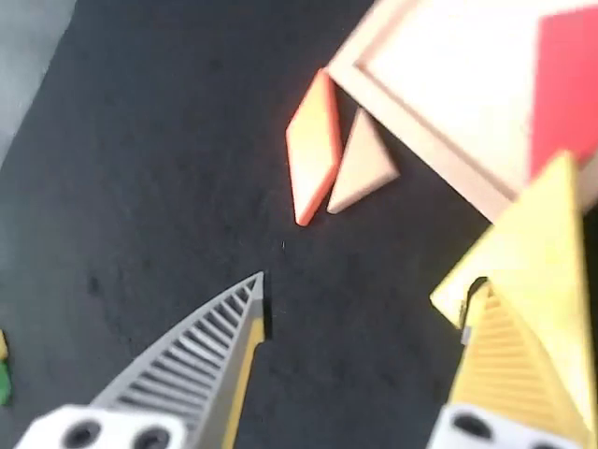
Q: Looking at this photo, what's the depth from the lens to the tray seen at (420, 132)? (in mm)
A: 175 millimeters.
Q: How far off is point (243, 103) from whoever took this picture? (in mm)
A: 248 millimeters.
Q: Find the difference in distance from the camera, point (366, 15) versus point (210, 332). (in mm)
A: 103 millimeters.
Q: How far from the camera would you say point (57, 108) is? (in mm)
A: 392 millimeters.
